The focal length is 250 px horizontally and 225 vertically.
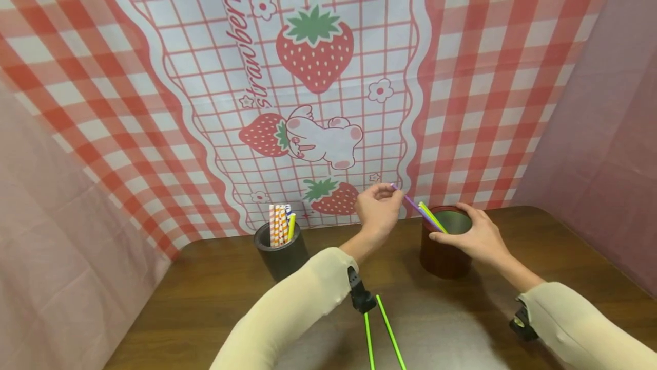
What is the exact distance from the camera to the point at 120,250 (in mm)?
522

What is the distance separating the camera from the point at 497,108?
1.633ft

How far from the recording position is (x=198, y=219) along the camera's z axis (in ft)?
2.284

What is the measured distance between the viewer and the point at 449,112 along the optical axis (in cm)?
49.8

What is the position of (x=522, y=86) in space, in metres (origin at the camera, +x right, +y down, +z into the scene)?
(0.377, -0.205, 0.469)

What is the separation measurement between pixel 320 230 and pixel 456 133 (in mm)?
453

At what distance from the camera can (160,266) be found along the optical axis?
645mm

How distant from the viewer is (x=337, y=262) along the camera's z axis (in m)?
0.345

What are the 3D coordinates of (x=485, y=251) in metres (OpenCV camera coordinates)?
(0.263, 0.119, 0.402)

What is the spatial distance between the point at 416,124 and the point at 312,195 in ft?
0.981

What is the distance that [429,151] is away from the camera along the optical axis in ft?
1.810

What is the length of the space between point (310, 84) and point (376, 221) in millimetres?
286

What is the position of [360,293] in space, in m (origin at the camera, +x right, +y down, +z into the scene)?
(0.053, 0.170, 0.353)

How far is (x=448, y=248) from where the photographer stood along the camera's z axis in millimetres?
519

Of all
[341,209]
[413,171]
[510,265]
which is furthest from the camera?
[341,209]

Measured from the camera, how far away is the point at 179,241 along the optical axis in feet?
2.370

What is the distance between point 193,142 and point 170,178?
140 mm

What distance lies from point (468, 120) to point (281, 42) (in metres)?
0.395

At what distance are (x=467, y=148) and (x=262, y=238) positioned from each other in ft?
1.663

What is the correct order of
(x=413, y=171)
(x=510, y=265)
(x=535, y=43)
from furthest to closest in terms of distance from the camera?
(x=413, y=171)
(x=535, y=43)
(x=510, y=265)

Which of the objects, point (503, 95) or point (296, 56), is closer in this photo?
point (296, 56)

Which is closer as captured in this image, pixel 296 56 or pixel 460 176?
pixel 296 56

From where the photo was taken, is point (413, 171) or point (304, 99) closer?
point (304, 99)
